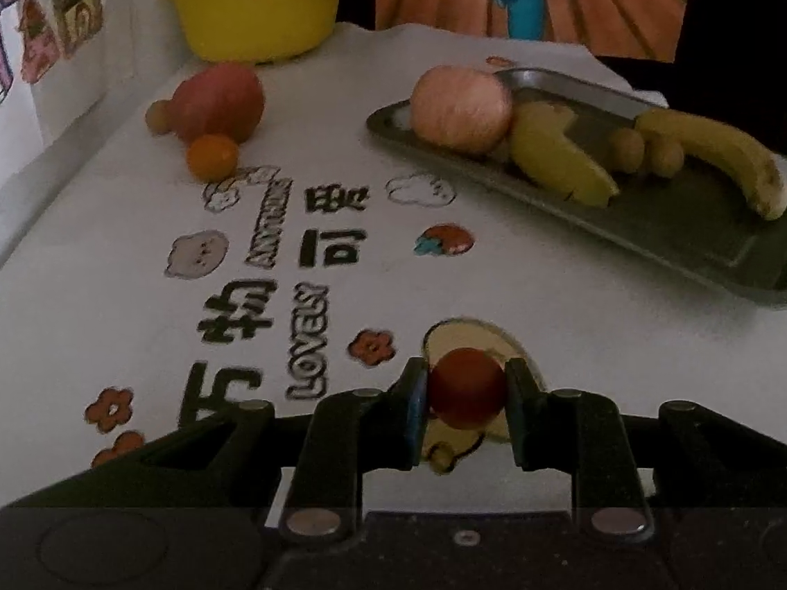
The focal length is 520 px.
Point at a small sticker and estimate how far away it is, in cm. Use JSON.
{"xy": [447, 237], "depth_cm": 26.1}
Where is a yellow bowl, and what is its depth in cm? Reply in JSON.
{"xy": [278, 18], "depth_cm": 44.0}
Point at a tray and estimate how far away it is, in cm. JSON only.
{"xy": [694, 222], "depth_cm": 28.0}
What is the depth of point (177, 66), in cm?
48.7
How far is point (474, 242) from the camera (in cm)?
26.0
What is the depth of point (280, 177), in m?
0.303
